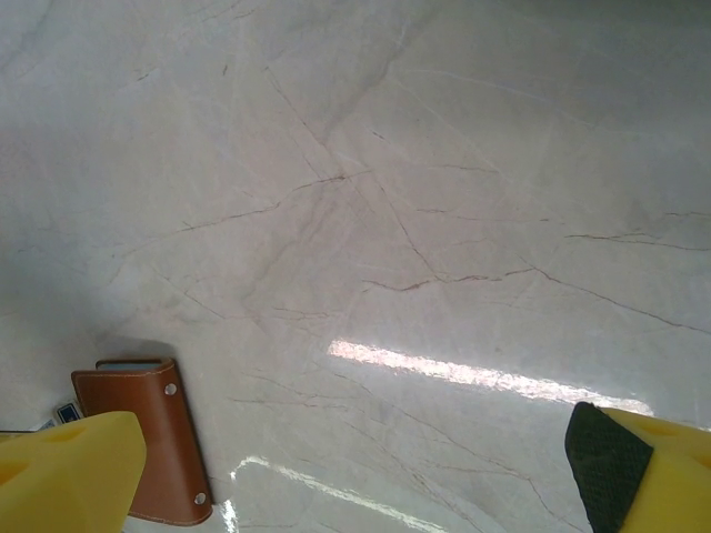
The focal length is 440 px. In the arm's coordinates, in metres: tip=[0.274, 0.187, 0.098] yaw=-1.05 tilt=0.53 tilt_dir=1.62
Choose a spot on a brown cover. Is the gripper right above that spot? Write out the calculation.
Brown cover: at (173, 478)
Going straight down, the gripper lands at: (462, 311)
Error right in the picture ≈ -0.167 m
Error up in the picture ≈ -0.126 m
Picture right, in the arm's axes = (cos(yaw), sin(yaw)) = (cos(-1.05), sin(-1.05)) = (0.498, -0.867)
Picture up, in the arm's axes = (-sin(yaw), cos(yaw)) = (0.867, 0.498)
Move = error right × picture right + error up × picture up = -0.167 × (0.498, -0.867) + (-0.126) × (0.867, 0.498) = (-0.192, 0.082) m
New position = tip + move = (0.274, 0.187) + (-0.192, 0.082) = (0.082, 0.269) m
Length of the move = √((-0.192)² + 0.082²) = 0.209 m
Lined up (within 0.02 m)? 0.209 ≥ 0.02, so no
